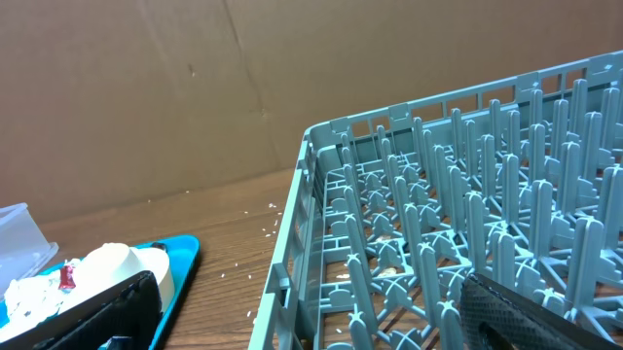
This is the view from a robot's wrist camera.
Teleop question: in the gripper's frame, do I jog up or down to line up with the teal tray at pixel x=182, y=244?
down
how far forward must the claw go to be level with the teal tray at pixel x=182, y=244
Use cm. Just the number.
31.3
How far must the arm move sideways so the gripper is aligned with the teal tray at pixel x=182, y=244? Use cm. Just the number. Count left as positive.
19.2
